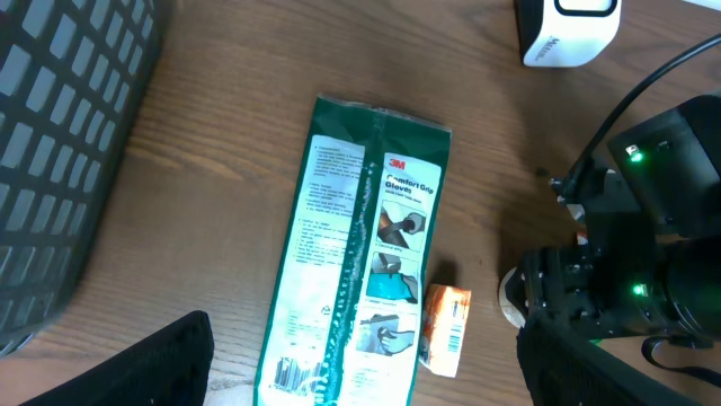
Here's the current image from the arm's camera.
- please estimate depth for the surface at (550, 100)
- 42.8 cm
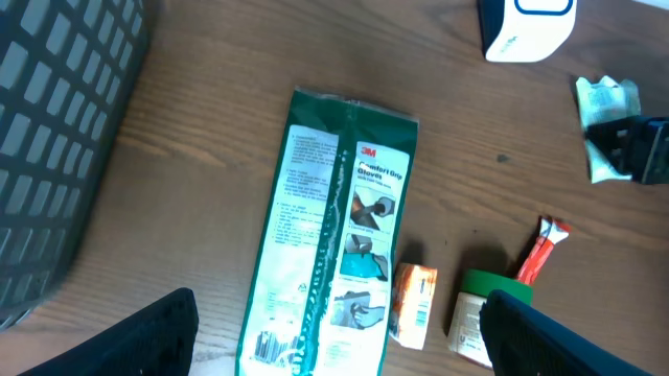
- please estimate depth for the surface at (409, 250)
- 37.8 cm
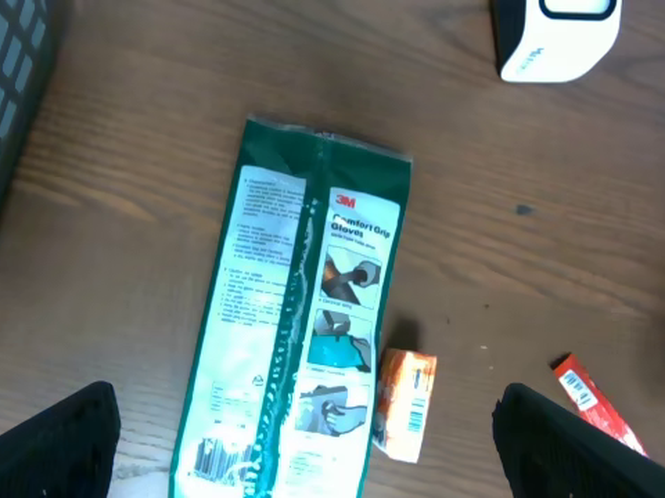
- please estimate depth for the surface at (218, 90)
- 38.6 cm
